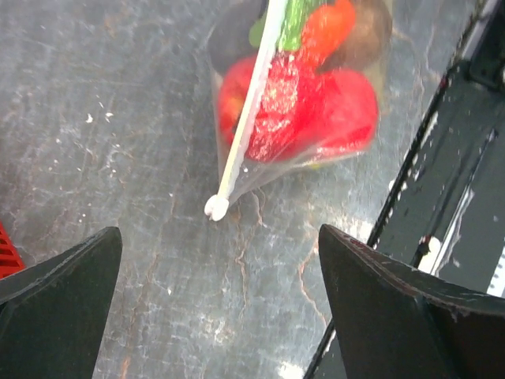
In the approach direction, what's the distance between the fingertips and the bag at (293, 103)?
Around 0.107 m to go.

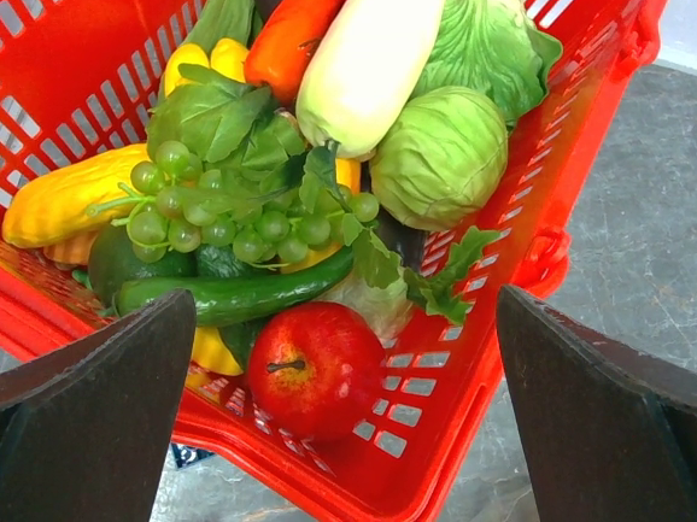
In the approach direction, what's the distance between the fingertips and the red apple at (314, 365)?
Around 0.040 m to go.

